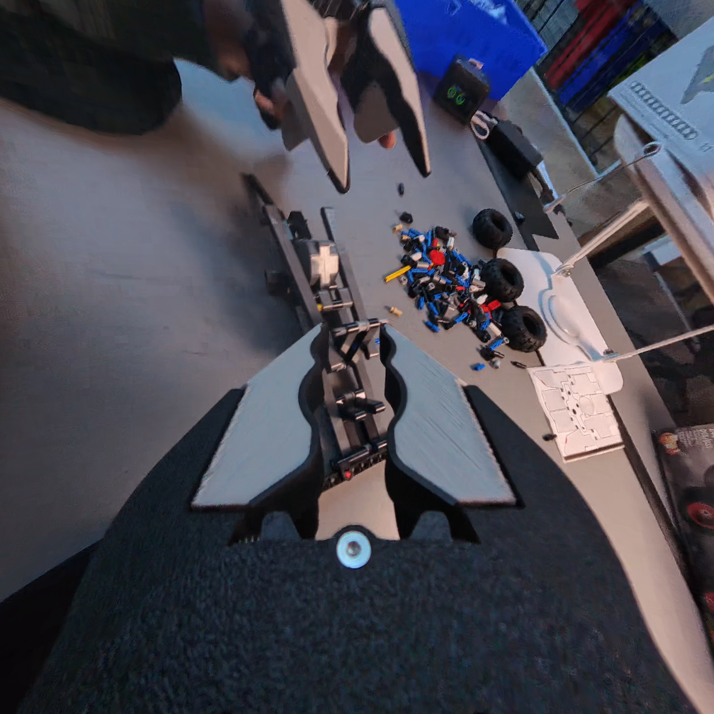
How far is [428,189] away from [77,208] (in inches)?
14.46

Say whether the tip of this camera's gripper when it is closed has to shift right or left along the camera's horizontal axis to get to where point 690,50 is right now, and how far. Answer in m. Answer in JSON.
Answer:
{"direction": "right", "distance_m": 0.314}

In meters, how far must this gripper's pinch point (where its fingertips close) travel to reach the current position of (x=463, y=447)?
0.090

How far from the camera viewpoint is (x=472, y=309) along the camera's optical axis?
1.096 ft

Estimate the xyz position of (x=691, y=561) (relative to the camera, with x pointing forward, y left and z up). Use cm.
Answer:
(33.9, -37.9, -23.1)

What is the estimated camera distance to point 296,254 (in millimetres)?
210

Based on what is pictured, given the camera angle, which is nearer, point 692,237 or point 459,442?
point 459,442

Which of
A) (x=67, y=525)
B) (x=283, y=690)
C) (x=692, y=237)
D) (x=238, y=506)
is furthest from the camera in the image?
(x=692, y=237)

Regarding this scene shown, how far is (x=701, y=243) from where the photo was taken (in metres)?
0.257

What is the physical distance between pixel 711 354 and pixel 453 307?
7.391ft

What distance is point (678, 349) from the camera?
2166 mm

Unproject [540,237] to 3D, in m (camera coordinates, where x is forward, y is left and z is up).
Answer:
(0.492, -0.301, 0.196)

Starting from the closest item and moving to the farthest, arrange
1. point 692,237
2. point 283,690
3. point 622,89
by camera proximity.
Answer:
point 283,690
point 692,237
point 622,89

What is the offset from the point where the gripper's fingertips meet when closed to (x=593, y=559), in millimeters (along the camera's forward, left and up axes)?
(-98, -43, -51)

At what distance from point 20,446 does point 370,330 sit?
0.621ft

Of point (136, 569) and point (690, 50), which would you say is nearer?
point (136, 569)

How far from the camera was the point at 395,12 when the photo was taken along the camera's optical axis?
0.672ft

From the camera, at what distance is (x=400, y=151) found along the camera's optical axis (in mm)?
404

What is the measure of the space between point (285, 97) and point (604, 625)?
10.48 inches

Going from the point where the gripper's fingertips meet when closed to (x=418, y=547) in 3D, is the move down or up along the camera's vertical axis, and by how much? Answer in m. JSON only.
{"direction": "down", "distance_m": 0.048}

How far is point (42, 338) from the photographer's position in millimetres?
166

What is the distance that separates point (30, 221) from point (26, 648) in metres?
0.221

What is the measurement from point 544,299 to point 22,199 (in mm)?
513

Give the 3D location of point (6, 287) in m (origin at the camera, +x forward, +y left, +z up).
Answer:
(0.168, 0.196, 0.039)

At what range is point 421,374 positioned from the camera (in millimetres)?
101

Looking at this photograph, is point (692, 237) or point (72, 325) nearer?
point (72, 325)

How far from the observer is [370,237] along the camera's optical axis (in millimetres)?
315
